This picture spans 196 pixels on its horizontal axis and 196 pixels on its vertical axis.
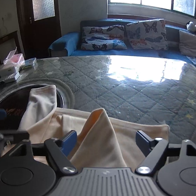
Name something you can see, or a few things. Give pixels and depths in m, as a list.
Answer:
- tissue box (11,65): 0.421 m
- blue sofa (140,51): 1.545 m
- table (140,94): 0.309 m
- garment (103,134): 0.183 m

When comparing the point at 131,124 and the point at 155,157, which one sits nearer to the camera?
the point at 155,157

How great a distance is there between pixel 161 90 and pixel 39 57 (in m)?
2.633

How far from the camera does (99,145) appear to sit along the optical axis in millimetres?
176

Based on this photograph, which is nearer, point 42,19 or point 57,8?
point 57,8

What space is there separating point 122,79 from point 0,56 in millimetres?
2832

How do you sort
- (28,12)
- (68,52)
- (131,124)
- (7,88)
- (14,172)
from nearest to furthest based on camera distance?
(14,172) → (131,124) → (7,88) → (68,52) → (28,12)

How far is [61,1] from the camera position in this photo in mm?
1609

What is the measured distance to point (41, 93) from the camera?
32.5 centimetres

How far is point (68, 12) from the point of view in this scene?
172.9 cm

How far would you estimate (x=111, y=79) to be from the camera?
36.7cm

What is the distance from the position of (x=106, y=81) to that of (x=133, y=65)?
148mm

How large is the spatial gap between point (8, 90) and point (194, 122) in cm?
55.2

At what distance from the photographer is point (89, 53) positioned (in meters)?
1.490

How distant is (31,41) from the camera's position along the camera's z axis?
2204mm

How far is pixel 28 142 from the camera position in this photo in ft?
0.260

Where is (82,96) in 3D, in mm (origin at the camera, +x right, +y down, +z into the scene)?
(-37, -4, 315)

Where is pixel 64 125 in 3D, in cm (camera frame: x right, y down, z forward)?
(-5.6, 4.5, 20.3)
